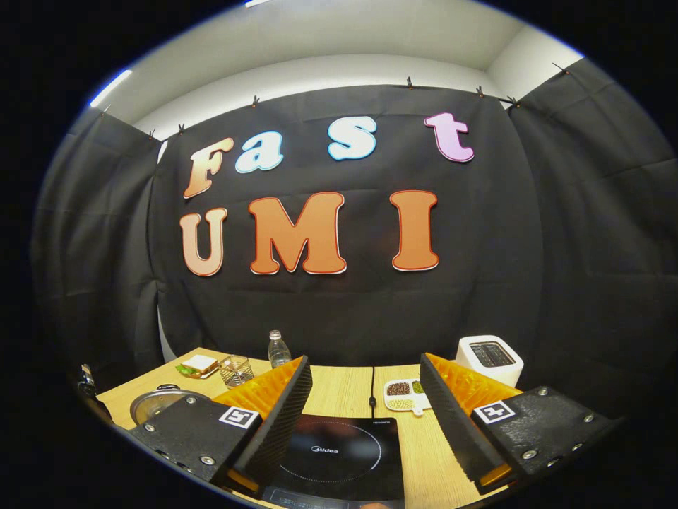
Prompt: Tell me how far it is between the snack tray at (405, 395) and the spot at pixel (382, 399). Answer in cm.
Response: That's roughly 6.4 centimetres.

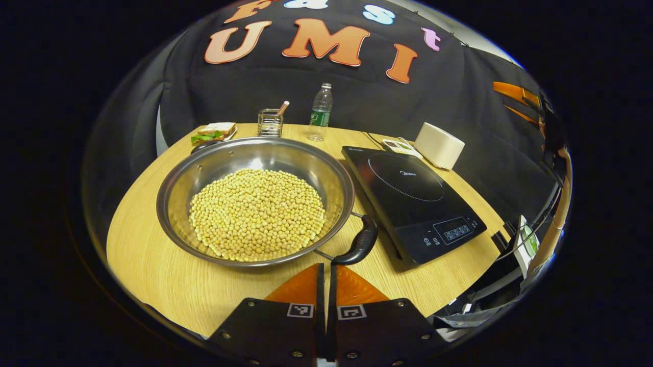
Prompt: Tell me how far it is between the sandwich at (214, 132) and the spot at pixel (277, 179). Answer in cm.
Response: That's roughly 32.2 centimetres.

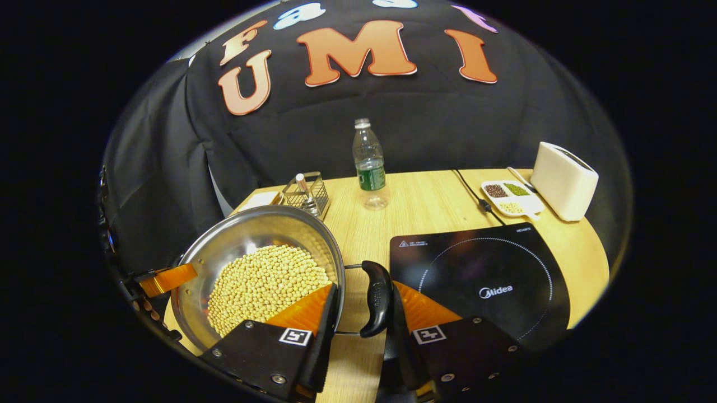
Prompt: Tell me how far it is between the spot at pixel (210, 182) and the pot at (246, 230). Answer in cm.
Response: That's roughly 61.3 centimetres.

